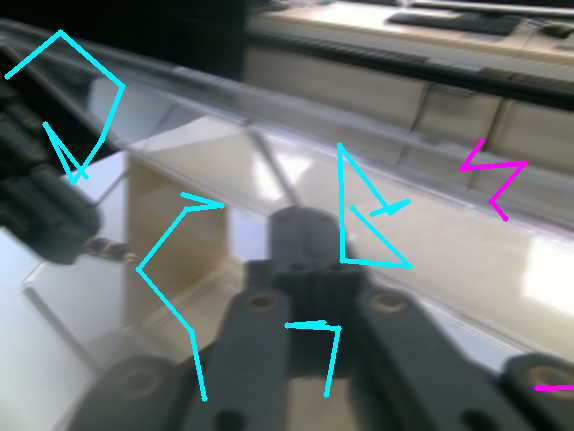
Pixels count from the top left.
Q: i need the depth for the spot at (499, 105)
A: 1.38 meters
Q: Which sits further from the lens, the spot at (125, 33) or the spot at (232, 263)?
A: The spot at (125, 33)
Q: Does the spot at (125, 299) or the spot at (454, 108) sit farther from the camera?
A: The spot at (454, 108)
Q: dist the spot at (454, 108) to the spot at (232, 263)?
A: 1.40 meters
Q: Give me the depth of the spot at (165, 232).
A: 0.25 meters
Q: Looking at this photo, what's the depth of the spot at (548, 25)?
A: 1.53 meters
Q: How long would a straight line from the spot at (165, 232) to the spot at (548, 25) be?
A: 1.82 meters
